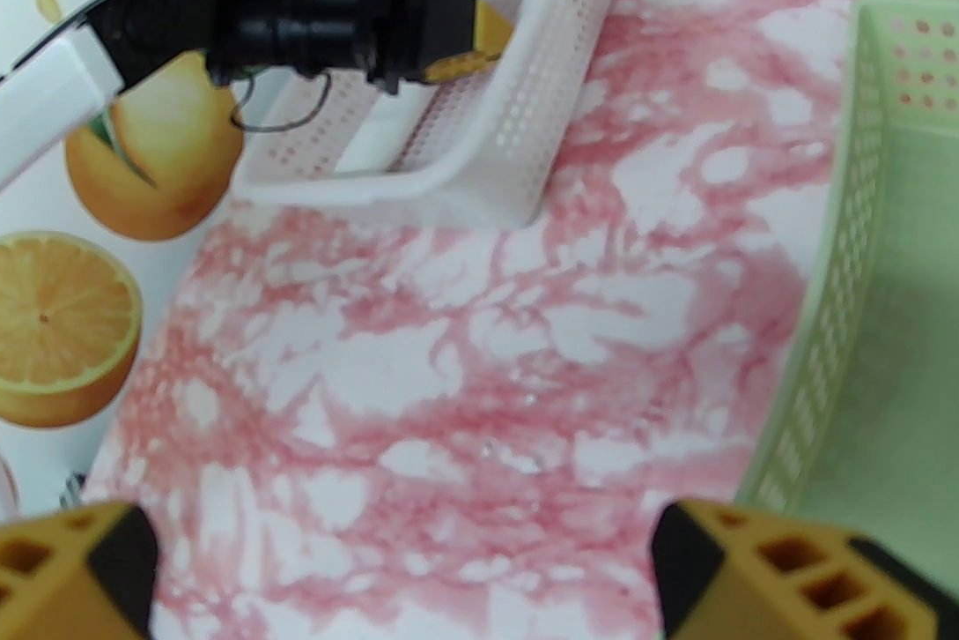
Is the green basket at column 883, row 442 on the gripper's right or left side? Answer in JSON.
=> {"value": "right"}
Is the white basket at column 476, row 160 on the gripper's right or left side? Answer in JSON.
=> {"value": "right"}
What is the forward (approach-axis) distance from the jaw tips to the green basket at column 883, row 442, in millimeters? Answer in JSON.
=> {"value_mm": 56}
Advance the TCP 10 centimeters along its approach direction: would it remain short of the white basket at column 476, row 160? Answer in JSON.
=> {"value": true}
